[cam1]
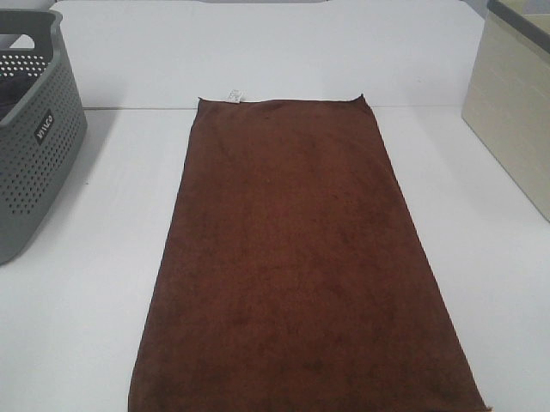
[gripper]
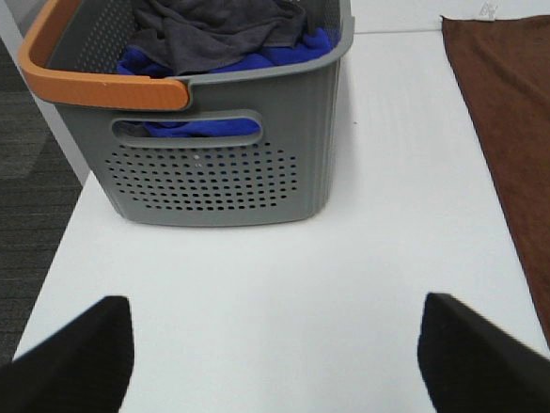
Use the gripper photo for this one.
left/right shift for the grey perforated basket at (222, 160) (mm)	41 left
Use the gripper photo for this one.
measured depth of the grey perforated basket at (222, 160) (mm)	395
